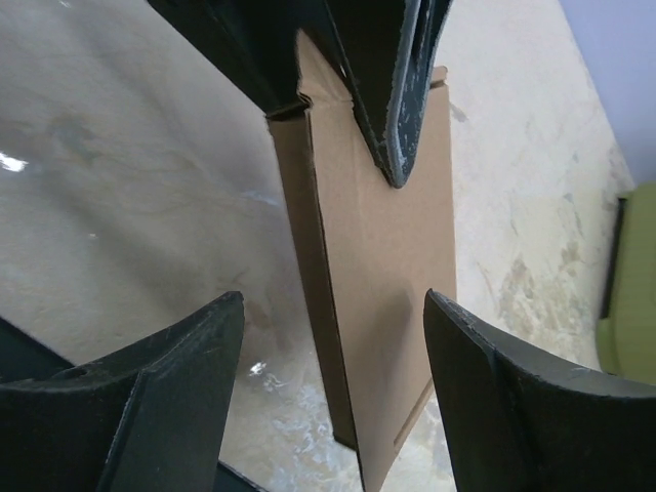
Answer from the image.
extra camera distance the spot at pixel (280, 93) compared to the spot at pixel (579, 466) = 5.6 centimeters
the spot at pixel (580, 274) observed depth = 50.8 centimeters
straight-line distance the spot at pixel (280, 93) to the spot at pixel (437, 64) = 28.6 centimeters
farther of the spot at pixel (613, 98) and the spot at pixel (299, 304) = the spot at pixel (613, 98)
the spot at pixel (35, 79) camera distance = 16.4 centimeters
